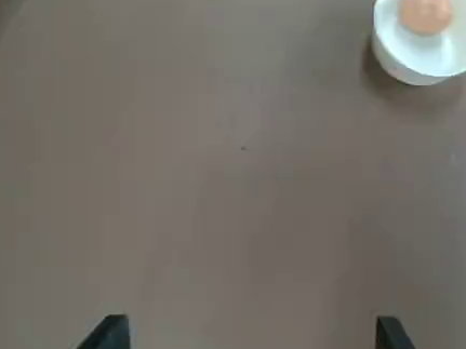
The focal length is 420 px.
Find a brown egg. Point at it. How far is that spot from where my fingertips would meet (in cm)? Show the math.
Where the fingertips would meet: at (255, 322), depth ≈ 15.6 cm
Brown egg: at (425, 10), depth ≈ 43.7 cm
Forward = object depth - fingertip depth = 43.7 - 15.6 = 28.1 cm
Right of the fingertips ≈ 16.3 cm
Down from the fingertips ≈ -23.5 cm
Straight-line distance = √(forward² + right² + down²) = √(28.1² + 16.3² + (-23.5)²) = 40.1 cm
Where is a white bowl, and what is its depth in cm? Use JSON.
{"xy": [403, 64], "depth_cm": 41.4}
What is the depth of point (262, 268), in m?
0.40
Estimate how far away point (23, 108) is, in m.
0.41
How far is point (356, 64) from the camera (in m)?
0.46
